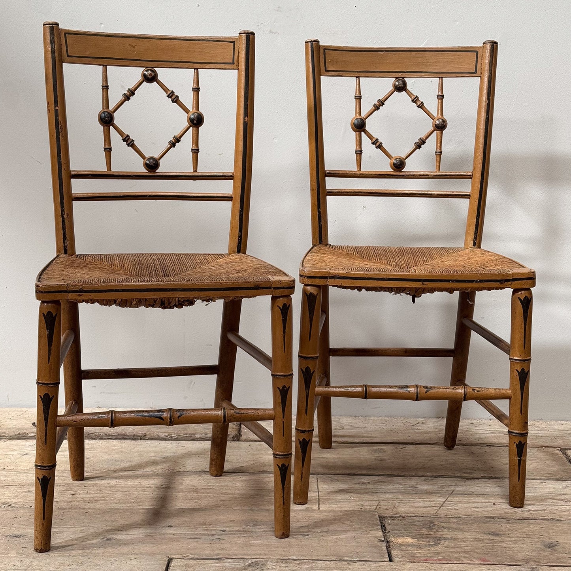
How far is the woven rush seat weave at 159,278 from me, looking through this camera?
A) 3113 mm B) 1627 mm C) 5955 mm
B
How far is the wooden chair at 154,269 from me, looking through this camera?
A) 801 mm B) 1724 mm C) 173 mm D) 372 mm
B
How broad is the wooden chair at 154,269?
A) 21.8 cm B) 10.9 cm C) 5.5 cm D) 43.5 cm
D
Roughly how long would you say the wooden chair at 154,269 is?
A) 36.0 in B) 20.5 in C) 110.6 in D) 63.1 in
A
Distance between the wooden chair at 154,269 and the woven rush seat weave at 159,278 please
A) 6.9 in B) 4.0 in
B
